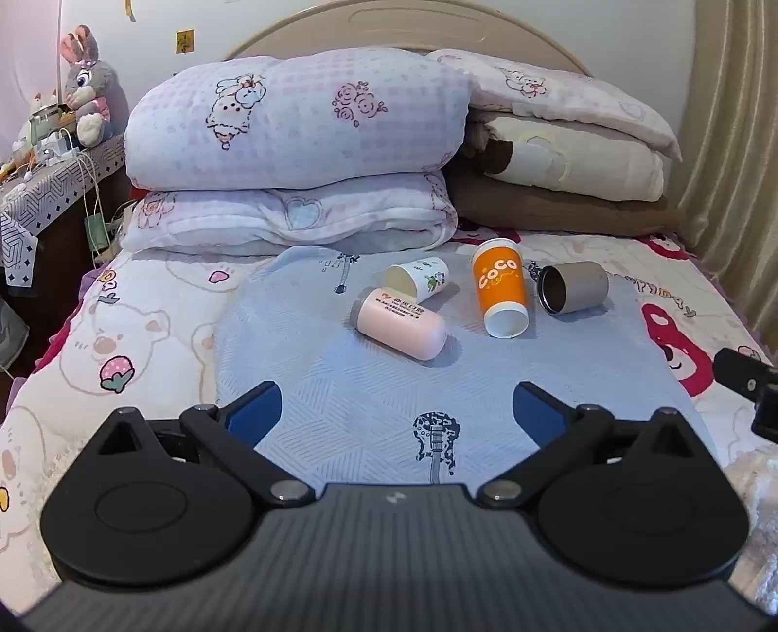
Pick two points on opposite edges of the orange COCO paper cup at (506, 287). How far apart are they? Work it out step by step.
True size ≈ 6.8 cm
Endpoints: (477, 291), (524, 285)
Size in the image = √((524 − 477)² + (291 − 285)²) = 47 px
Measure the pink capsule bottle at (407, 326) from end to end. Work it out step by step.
True size ≈ 12.2 cm
Endpoints: (355, 302), (444, 343)
Size in the image = √((444 − 355)² + (343 − 302)²) = 98 px
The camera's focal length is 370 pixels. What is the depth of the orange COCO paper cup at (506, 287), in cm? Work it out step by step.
Depth = focal length × true size ÷ size in the image = 370 × 6.8 ÷ 47 = 53.5 cm
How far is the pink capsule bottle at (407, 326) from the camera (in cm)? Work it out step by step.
Depth = focal length × true size ÷ size in the image = 370 × 12.2 ÷ 98 = 46.1 cm
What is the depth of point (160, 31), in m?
0.81
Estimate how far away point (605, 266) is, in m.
0.69
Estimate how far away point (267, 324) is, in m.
0.49
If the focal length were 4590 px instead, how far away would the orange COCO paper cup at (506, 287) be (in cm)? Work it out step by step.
Depth = focal length × true size ÷ size in the image = 4590 × 6.8 ÷ 47 = 664.1 cm
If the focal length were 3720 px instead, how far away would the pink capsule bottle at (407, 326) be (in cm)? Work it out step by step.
Depth = focal length × true size ÷ size in the image = 3720 × 12.2 ÷ 98 = 463.1 cm
